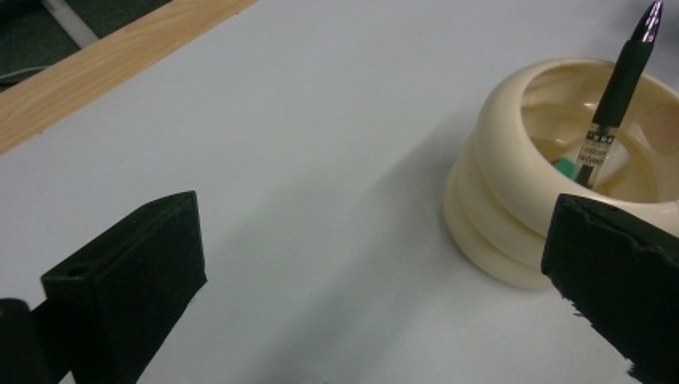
what is distance of the spot at <532, 320> to the camera
In centimetres, please. Digits only. 20.7
Let me know the depth of the spot at <186, 231>. In centimetres, please. Digits only. 8.2
Between the spot at <319, 268> and the pen near <622, 79>, which is further from where the shot was taken? spot at <319, 268>
Find the distance between the holder near <513, 192> and the camera. In centimetres, please. Digits only. 15.1
